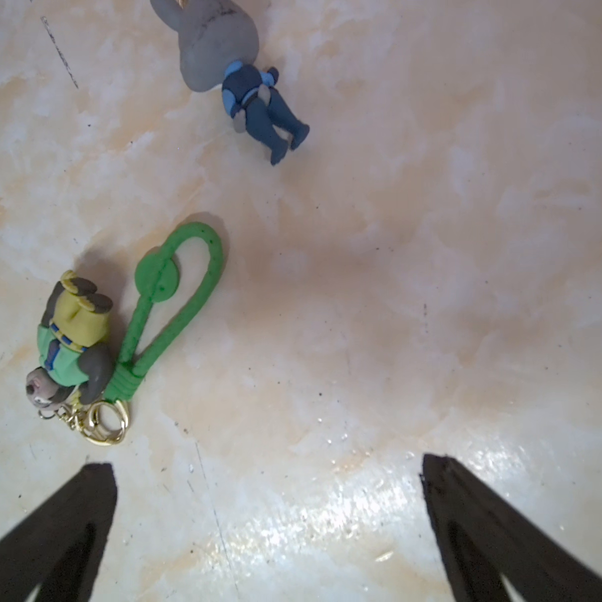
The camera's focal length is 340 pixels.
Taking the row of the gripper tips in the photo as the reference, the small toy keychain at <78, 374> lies above it.
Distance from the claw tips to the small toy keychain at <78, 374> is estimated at 0.110 m.
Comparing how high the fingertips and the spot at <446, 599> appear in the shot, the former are higher.
